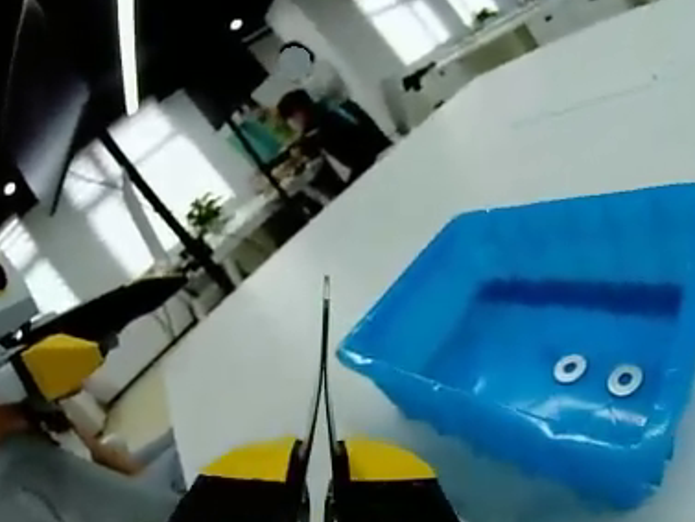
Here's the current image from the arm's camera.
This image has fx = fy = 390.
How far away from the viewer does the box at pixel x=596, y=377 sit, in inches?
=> 5.5 inches, roughly.
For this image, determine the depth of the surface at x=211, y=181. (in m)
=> Close to 4.119 metres.
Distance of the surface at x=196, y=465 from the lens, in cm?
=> 28.4 centimetres, roughly.
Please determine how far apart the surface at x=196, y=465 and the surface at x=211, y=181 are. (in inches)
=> I'd say 166.1 inches.
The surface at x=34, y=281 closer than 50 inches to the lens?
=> no
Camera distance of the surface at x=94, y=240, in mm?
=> About 3538 millimetres.
